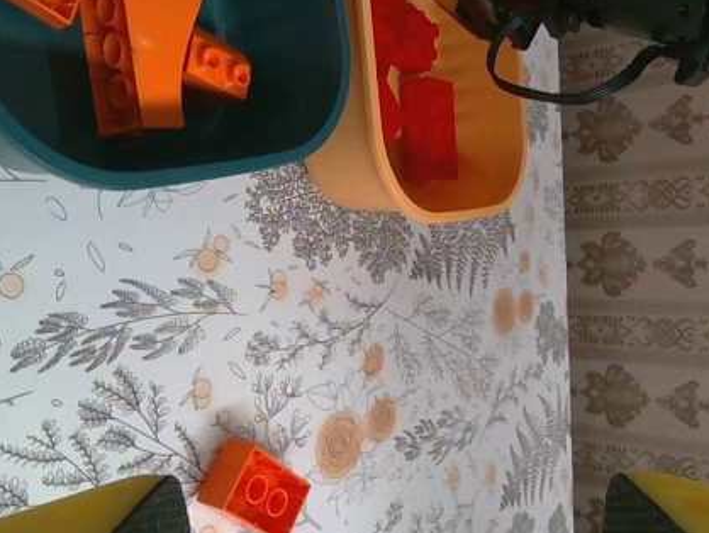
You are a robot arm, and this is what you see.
Depth check: which is nearer the camera, the point at (268,287) or the floral-print table at pixel (90,347)? the floral-print table at pixel (90,347)
Which one's nearer, the point at (597,498) or the point at (216,462)? the point at (216,462)
Which sits in front relative to the camera, the point at (273,280) or the point at (209,67)? the point at (209,67)
Let me know the depth of the point at (290,128). I need it in millimeters. Roughly is fine. 285 millimeters
